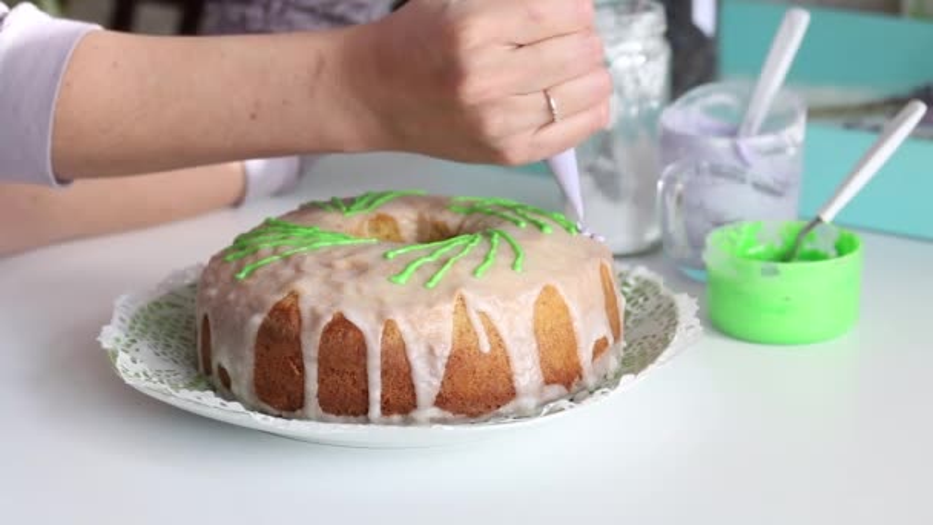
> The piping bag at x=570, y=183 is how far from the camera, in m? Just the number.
1.158
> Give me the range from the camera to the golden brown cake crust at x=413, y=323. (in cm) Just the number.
102.8
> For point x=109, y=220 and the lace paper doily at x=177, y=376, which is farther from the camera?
point x=109, y=220
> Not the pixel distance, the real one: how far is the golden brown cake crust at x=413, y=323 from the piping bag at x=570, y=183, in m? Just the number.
0.174
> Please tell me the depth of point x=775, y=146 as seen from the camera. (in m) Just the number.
1.244
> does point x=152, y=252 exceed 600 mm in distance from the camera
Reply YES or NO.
YES.
